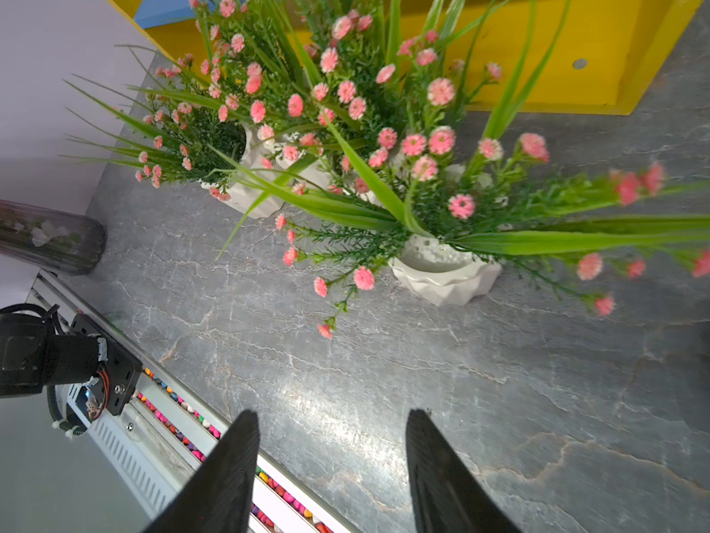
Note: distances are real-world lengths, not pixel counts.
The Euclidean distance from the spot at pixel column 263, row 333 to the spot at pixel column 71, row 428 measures 360 millimetres.
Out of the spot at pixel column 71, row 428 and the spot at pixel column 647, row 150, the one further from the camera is the spot at pixel column 71, row 428.
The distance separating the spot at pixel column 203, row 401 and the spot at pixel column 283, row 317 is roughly 143 millimetres.
